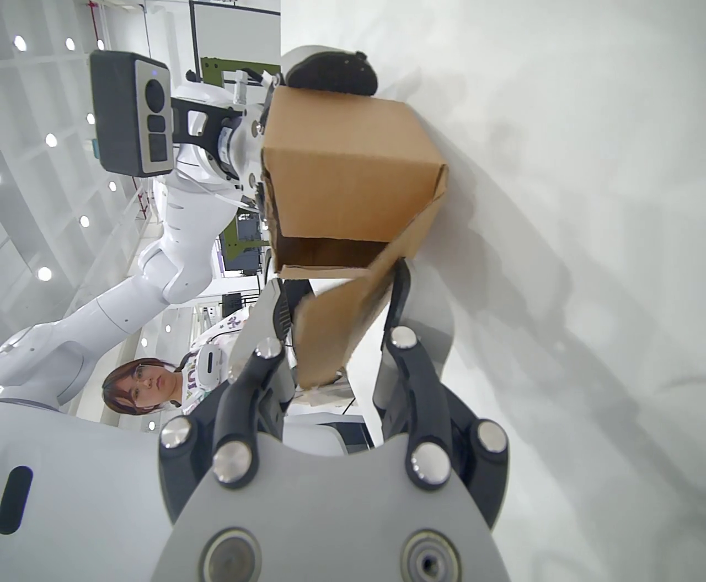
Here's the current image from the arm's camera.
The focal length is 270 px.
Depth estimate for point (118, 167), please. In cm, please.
15.0 centimeters

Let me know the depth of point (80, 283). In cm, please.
428.6 centimeters

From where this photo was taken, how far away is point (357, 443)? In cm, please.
54.1 centimeters

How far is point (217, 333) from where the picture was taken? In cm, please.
98.6 centimeters

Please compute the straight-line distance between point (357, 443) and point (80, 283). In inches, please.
239.5 inches

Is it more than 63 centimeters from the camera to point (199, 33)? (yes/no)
yes

